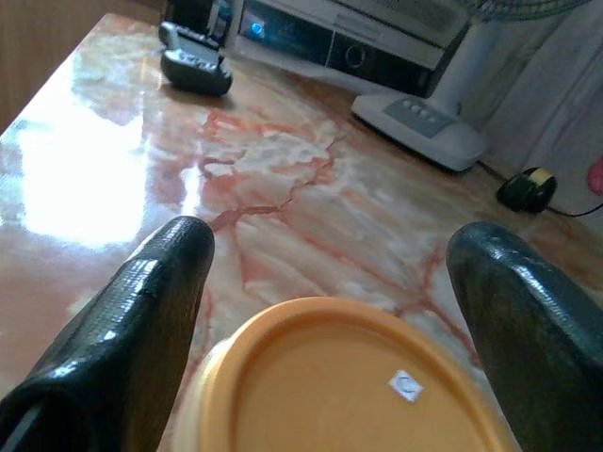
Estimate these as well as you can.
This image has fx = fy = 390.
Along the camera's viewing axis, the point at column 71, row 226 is 9 inches out.
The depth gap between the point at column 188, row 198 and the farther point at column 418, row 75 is 22 inches.
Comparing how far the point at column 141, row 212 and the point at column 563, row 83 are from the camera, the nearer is the point at column 141, row 212.
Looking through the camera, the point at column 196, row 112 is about 18 inches away.
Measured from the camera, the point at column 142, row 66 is 20 inches away.
